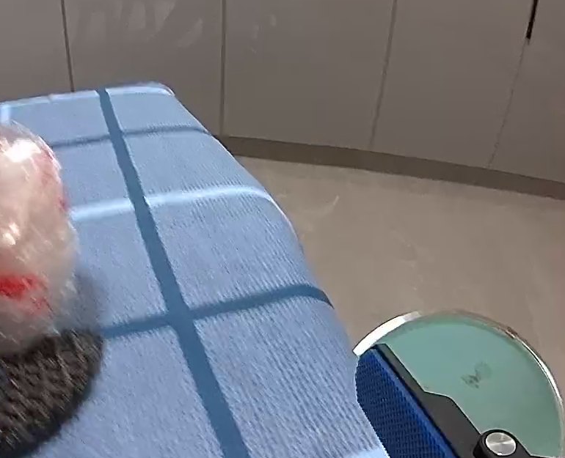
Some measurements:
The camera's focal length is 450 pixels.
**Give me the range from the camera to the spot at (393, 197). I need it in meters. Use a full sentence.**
The spot at (393, 197) lies at roughly 1.262 m from the camera.

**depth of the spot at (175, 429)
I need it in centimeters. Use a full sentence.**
From the viewpoint of this photo, the spot at (175, 429) is 18.0 cm away.

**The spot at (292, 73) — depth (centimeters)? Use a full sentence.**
The spot at (292, 73) lies at roughly 114.1 cm from the camera.

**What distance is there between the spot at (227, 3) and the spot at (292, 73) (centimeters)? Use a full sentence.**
The direct distance between the spot at (227, 3) and the spot at (292, 73) works out to 24.8 cm.

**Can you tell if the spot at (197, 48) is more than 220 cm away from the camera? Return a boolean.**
false

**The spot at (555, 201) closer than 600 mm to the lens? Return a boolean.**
false

